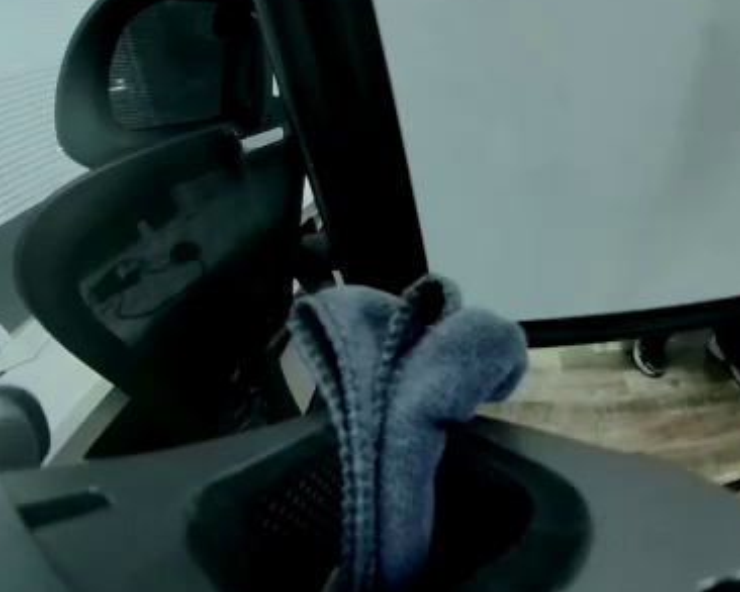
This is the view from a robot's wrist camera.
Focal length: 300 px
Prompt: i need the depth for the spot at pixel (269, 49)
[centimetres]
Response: about 9.3cm

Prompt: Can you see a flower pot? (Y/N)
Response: N

